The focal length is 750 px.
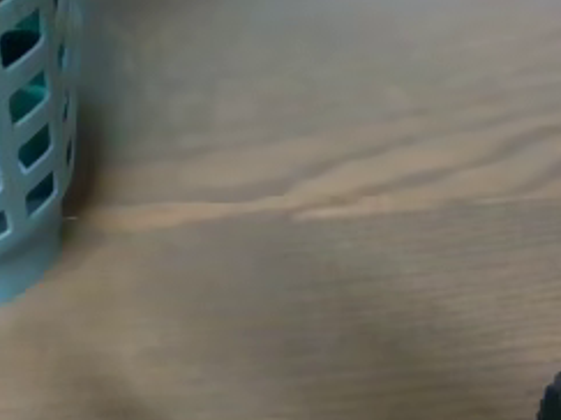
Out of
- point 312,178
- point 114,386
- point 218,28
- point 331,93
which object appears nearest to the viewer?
point 114,386

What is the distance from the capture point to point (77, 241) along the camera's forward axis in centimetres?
31.8

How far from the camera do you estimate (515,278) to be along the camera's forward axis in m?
0.314

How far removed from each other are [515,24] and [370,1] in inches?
3.21

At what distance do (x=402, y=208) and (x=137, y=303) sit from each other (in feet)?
0.400

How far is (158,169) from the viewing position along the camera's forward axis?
0.353 m

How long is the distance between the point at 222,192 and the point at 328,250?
56mm

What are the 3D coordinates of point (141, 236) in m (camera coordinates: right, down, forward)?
(-0.060, 0.012, 0.321)

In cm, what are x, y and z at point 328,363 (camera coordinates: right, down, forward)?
(1.6, 5.5, 28.1)

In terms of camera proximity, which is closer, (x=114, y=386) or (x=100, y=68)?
(x=114, y=386)

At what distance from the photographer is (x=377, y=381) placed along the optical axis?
277mm

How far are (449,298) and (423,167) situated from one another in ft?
0.250

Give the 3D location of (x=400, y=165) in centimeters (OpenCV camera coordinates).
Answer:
(5.3, -2.1, 36.0)

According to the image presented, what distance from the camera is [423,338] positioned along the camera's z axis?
0.291 metres

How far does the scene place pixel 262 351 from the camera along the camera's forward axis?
0.283m

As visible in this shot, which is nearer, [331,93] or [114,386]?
[114,386]

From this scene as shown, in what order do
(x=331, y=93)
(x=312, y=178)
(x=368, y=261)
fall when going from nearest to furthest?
(x=368, y=261), (x=312, y=178), (x=331, y=93)

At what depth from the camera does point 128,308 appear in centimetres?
29.3

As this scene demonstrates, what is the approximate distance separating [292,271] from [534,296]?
0.090 meters

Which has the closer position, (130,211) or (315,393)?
(315,393)

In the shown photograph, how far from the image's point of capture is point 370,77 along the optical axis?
0.408m

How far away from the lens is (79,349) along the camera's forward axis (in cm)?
27.9

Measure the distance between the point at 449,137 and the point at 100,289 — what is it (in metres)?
0.181
